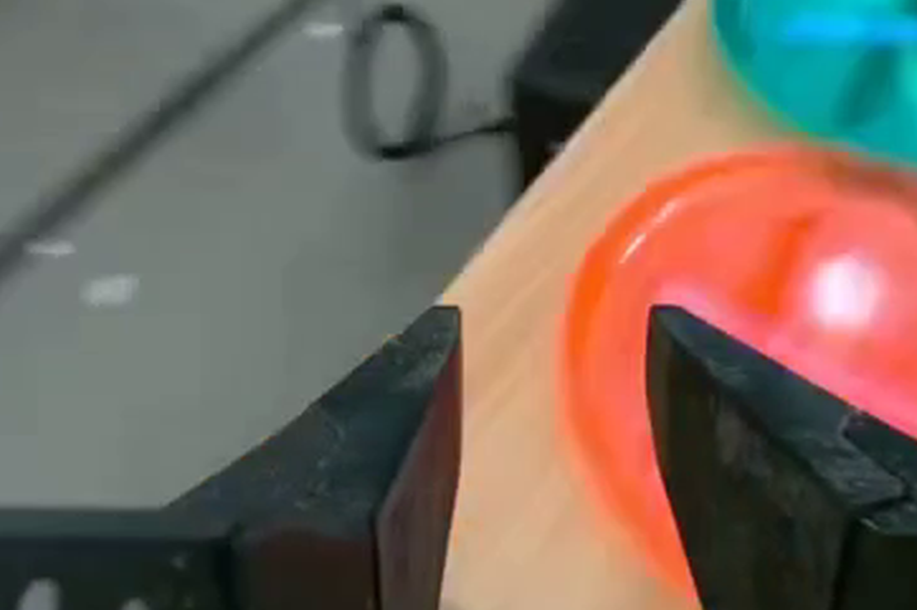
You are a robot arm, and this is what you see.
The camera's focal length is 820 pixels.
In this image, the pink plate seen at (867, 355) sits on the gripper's right.
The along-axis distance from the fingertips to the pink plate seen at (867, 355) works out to 5 inches.
